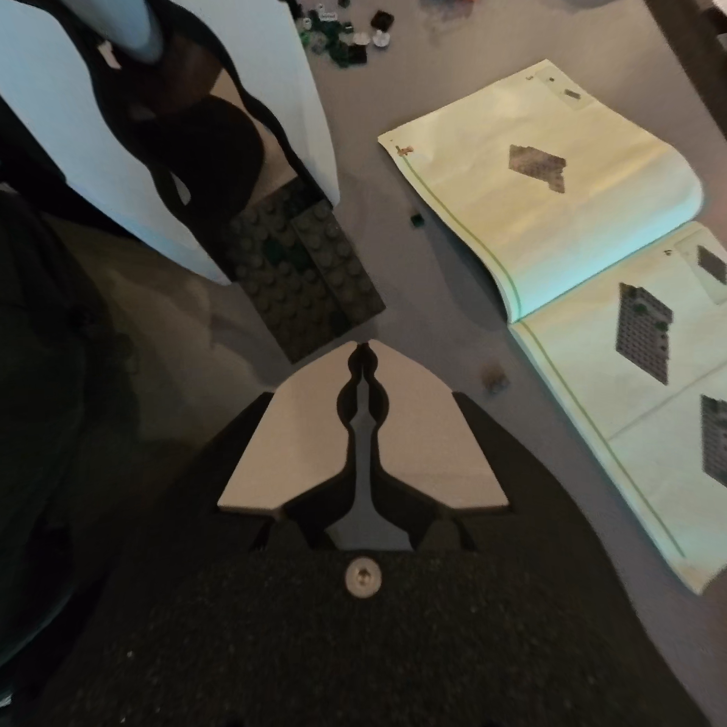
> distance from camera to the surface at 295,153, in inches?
It's about 4.2 inches away.
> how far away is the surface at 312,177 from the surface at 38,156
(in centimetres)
It comes to 8.3 centimetres.
